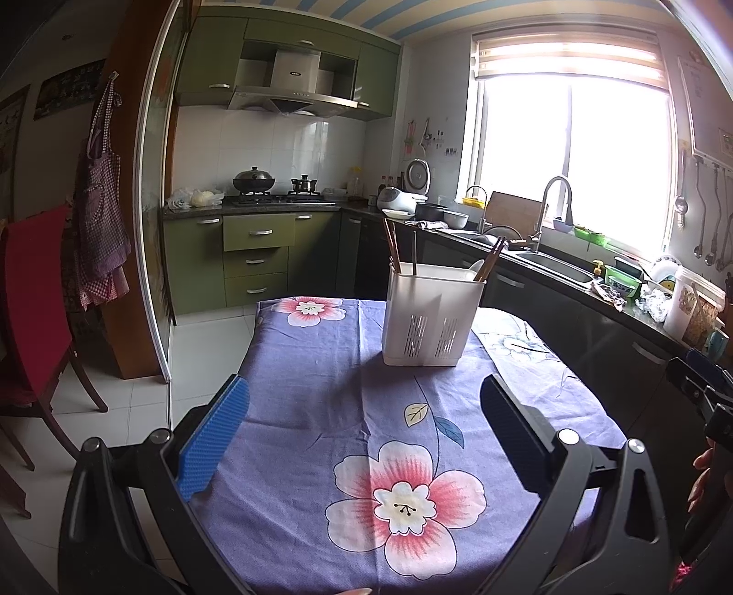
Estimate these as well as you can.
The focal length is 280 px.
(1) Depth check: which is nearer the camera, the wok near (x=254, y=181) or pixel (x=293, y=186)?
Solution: wok near (x=254, y=181)
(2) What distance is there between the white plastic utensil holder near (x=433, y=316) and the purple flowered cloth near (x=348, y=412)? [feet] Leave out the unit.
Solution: 0.6
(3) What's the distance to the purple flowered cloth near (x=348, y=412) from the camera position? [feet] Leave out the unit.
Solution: 1.1
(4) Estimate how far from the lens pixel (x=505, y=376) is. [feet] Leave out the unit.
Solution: 1.4
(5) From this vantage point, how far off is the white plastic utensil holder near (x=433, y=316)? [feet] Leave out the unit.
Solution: 1.4
